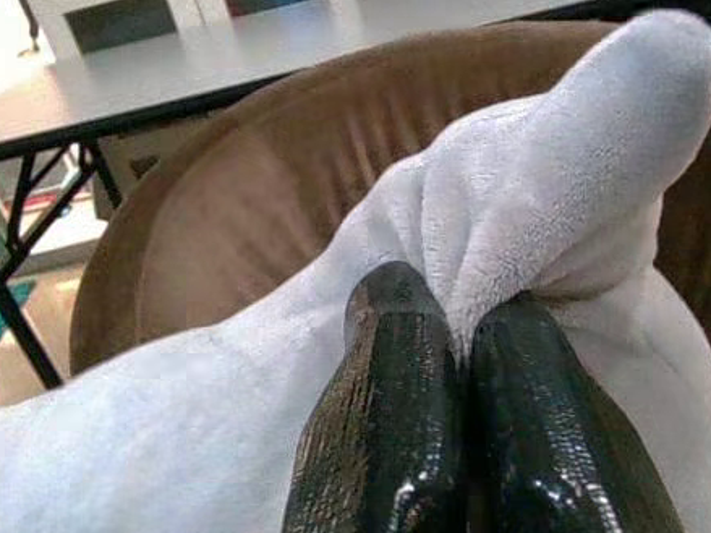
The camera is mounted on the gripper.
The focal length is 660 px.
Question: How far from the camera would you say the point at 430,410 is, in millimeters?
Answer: around 64mm

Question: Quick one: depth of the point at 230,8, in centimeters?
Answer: around 142.1cm

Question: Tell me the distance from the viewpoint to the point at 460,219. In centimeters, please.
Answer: around 9.0cm

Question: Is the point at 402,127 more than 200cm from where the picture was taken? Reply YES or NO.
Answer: NO

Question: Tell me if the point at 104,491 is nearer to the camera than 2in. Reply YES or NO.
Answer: NO

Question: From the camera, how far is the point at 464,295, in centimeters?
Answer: around 8.3cm

